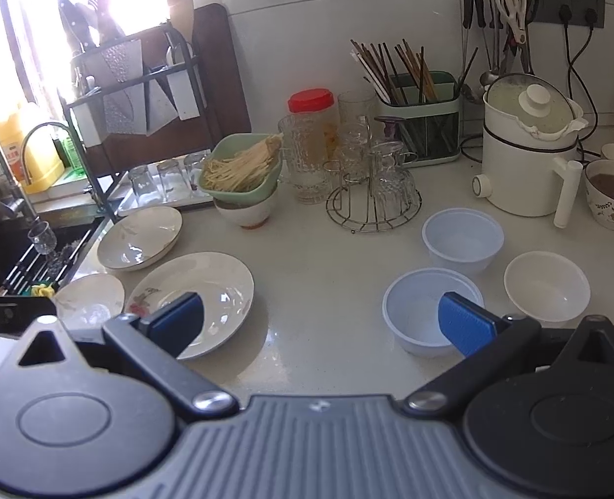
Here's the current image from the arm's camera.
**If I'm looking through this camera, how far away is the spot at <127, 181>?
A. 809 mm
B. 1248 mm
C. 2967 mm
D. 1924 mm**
A. 809 mm

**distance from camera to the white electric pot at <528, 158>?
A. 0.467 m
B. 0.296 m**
A. 0.467 m

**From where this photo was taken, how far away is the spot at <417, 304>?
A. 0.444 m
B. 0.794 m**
A. 0.444 m

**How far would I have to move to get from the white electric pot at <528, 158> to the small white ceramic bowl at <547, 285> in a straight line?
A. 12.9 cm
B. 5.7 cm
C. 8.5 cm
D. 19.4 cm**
D. 19.4 cm

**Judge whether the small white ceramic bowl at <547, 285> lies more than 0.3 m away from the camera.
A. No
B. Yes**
B. Yes

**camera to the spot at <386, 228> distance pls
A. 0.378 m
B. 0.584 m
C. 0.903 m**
B. 0.584 m

